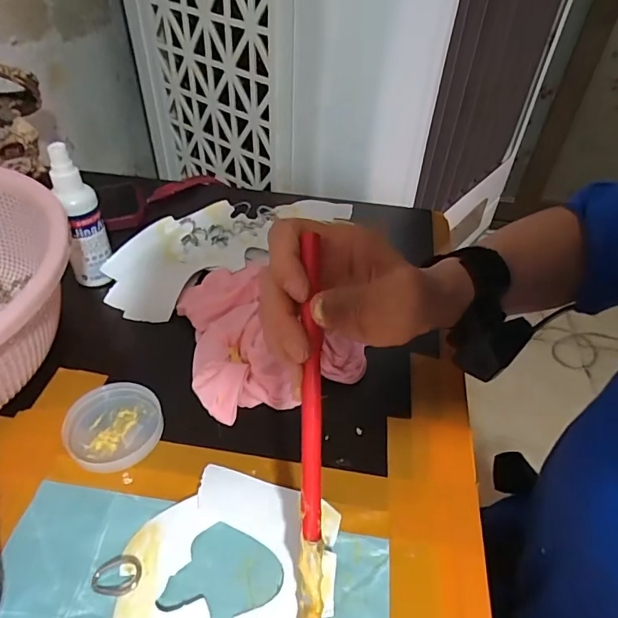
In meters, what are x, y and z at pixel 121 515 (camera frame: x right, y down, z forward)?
(-0.119, 0.131, 0.291)

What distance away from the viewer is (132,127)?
3.287ft

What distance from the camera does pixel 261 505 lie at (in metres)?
0.30

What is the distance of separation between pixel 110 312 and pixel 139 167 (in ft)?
2.53

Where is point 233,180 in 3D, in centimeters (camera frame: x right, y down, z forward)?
(-13.6, -23.0, 83.7)

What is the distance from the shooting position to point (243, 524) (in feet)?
0.95

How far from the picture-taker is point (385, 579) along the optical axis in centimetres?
27.3

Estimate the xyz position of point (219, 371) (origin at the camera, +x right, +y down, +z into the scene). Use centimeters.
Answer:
(-6.9, 4.8, 35.9)

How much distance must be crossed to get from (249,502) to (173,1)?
0.73 metres

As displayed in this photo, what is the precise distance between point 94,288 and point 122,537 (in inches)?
9.71

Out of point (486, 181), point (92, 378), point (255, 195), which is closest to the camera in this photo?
point (92, 378)

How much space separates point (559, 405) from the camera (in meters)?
1.35

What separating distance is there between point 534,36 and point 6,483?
1.00 m

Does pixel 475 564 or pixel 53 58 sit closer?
pixel 475 564

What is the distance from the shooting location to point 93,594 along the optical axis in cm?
26.1

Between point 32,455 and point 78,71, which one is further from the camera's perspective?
point 78,71

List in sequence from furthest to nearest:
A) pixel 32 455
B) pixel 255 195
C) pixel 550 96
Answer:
pixel 550 96
pixel 255 195
pixel 32 455

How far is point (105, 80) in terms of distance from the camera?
88.9cm

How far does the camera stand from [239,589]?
0.27 meters

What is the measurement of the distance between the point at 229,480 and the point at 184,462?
3.6 centimetres

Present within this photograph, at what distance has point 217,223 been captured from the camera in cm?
51.8

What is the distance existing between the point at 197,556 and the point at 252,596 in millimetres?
40

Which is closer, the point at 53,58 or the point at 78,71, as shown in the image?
the point at 53,58
